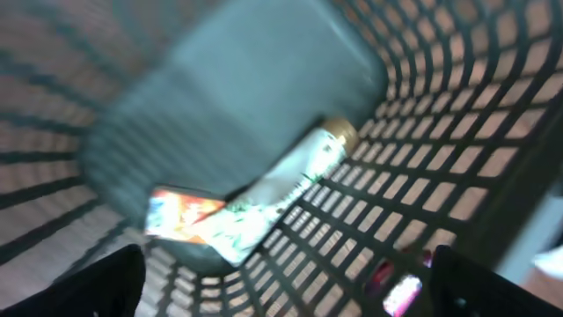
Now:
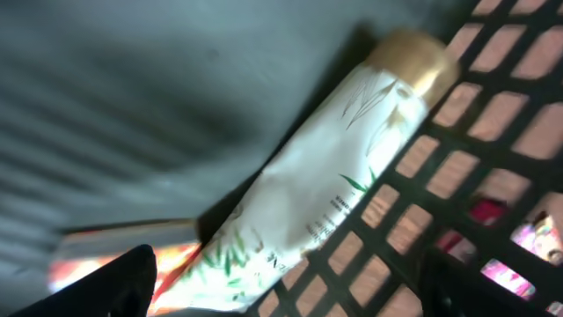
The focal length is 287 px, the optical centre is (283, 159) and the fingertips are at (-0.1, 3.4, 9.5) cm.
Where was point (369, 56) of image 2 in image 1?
[321, 125]
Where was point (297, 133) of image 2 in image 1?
[283, 157]
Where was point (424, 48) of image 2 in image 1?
[344, 123]
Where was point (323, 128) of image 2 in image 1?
[296, 153]
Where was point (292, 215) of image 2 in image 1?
[274, 193]
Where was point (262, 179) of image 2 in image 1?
[261, 179]
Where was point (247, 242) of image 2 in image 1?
[249, 202]
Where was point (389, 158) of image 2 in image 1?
[325, 168]
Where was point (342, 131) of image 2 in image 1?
[304, 154]
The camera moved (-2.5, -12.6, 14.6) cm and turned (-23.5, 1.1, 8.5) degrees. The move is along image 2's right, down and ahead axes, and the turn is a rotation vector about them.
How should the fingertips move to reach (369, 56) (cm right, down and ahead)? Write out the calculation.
In image 1: (321, 125)
Lens distortion: small
With the camera's turn undone = (321, 125) rotated by (23.5, -1.1, -8.5) degrees = (305, -14)
Parallax in y = -14 - 56 = -70 px
Pixels from centre = -14 - 159 = -173 px
Depth = (focal length * move down - pixels from centre * move ahead) / parallax = (287 * (-12.6) - (-173) * 14.6) / (-70) = (-3616.2 - (-2525.8)) / (-70) = -1090.4 / (-70) = 15.6 cm
Right of the camera = (x - centre x) * depth / focal length = (369 - 283) * 15.6 / 287 = 4.7 cm
Down from the camera = (y - centre y) * depth / focal length = (56 - 159) * 15.6 / 287 = -5.6 cm
Offset = (right, down, depth) - fingertips = (4.7, -5.6, 15.6) - (-0.1, 3.4, 9.5) = (4.8, -9.0, 6.1) cm
Between the fingers? no
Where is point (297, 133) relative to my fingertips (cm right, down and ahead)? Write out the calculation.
In image 1: (283, 157)
Lens distortion: small
With the camera's turn undone = (283, 157) rotated by (23.5, -1.1, -8.5) degrees = (267, 33)
Parallax in y = 33 - 133 = -100 px
Pixels from centre = 33 - 159 = -126 px
Depth = (focal length * move down - pixels from centre * move ahead) / parallax = (287 * (-12.6) - (-126) * 14.6) / (-100) = (-3616.2 - (-1839.6)) / (-100) = -1776.6 / (-100) = 17.8 cm
Right of the camera = (x - centre x) * depth / focal length = (297 - 283) * 17.8 / 287 = 0.9 cm
Down from the camera = (y - centre y) * depth / focal length = (133 - 159) * 17.8 / 287 = -1.6 cm
Offset = (right, down, depth) - fingertips = (0.9, -1.6, 17.8) - (-0.1, 3.4, 9.5) = (1.0, -5.0, 8.3) cm
Between the fingers? no
